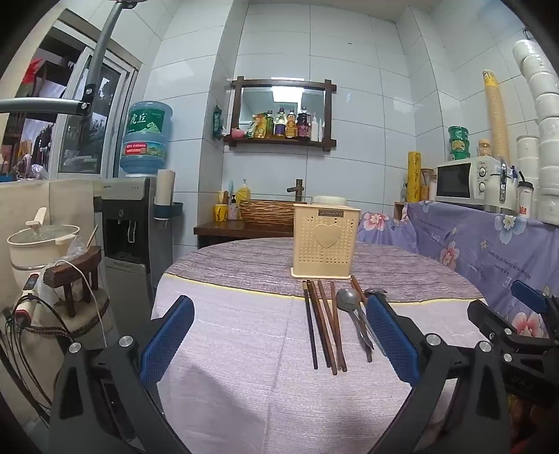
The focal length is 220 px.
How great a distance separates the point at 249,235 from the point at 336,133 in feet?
3.223

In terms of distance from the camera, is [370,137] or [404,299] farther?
[370,137]

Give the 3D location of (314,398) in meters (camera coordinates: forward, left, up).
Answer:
(0.150, -0.031, -0.149)

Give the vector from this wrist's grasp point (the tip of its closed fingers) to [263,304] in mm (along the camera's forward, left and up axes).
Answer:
(201, 26, -78)

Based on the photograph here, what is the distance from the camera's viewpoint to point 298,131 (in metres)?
1.283

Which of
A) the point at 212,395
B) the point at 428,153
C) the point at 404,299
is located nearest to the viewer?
the point at 212,395

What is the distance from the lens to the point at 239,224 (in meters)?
1.179

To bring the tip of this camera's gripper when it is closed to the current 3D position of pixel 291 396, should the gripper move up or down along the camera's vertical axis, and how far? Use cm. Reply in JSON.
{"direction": "down", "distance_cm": 11.2}

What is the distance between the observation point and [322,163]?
1.427m

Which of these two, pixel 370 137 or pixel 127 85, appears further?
pixel 370 137

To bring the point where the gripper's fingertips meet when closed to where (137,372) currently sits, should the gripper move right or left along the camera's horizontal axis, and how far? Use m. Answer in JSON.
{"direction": "left", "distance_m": 0.047}

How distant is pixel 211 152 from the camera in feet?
3.913

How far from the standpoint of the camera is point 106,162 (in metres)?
0.847

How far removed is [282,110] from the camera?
4.252ft

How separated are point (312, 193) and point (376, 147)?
1.996 ft

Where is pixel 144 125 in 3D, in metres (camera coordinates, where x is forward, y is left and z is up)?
(0.794, 0.665, 0.533)

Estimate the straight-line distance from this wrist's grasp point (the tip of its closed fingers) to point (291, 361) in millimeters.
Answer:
127

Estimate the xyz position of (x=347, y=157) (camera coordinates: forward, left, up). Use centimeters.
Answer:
(141.1, -47.9, 55.1)

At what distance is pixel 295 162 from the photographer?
1.431 m

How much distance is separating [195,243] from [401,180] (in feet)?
4.932

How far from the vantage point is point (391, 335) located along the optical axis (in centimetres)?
7.5

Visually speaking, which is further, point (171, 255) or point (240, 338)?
point (171, 255)

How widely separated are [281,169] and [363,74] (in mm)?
1082

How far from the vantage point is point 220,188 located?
1455 mm

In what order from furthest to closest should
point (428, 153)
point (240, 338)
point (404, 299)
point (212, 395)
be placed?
point (428, 153), point (404, 299), point (240, 338), point (212, 395)

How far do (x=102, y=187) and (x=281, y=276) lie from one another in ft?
3.325

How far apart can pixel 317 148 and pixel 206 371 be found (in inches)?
58.20
